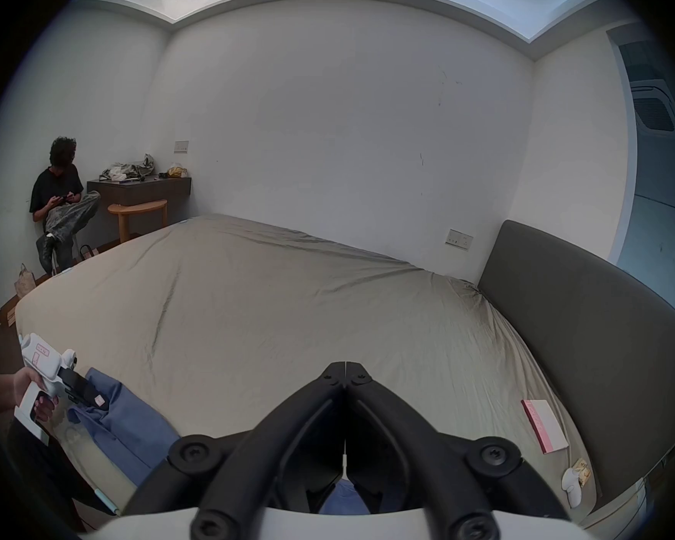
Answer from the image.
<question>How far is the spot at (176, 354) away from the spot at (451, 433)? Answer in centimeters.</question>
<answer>It comes to 65.7 cm.</answer>
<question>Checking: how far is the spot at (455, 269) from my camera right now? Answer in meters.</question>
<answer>Roughly 1.329 m.</answer>
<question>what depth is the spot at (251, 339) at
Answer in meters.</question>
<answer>It's about 0.516 m away.</answer>
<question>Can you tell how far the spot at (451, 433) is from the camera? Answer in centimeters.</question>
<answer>About 35.4 cm.</answer>
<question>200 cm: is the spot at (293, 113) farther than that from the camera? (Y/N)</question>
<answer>N.</answer>
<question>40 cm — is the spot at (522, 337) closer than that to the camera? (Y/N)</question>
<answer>N.</answer>
